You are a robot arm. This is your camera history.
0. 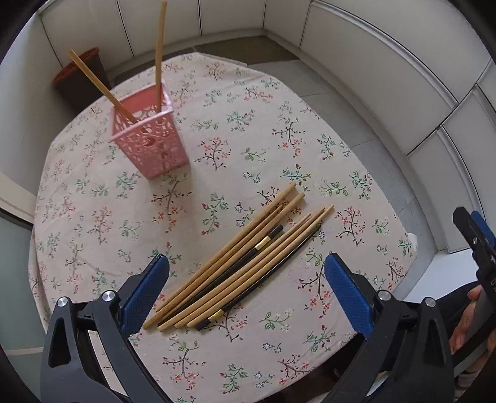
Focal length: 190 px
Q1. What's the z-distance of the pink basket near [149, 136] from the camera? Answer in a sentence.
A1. The pink basket near [149, 136] appears at a camera distance of 17.7 cm.

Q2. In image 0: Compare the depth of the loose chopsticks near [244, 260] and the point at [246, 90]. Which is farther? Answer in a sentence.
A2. Between the loose chopsticks near [244, 260] and the point at [246, 90], the more distant from the lens is the point at [246, 90].

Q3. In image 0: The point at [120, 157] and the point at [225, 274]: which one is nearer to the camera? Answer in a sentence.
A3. Of the two, the point at [120, 157] and the point at [225, 274], the one nearest the camera is the point at [225, 274].

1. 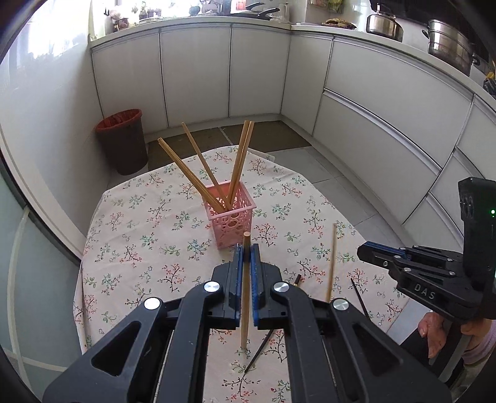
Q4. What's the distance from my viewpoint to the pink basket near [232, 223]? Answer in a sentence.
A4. The photo places the pink basket near [232, 223] at a depth of 31.9 cm.

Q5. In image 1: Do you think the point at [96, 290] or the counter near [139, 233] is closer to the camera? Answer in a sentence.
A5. Comparing the point at [96, 290] and the counter near [139, 233], the smaller distance from the camera belongs to the point at [96, 290].

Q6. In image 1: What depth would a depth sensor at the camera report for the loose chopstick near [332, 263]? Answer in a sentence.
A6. The loose chopstick near [332, 263] sits 34.0 cm from the camera.

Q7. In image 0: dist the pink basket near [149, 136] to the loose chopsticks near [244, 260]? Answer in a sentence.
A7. The 3D distance between the pink basket near [149, 136] and the loose chopsticks near [244, 260] comes to 17.5 cm.

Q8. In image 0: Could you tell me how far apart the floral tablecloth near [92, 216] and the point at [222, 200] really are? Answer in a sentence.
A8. The segment joining the floral tablecloth near [92, 216] and the point at [222, 200] has a length of 20.7 cm.

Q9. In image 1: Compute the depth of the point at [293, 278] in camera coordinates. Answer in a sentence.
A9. The range from the camera to the point at [293, 278] is 32.3 cm.

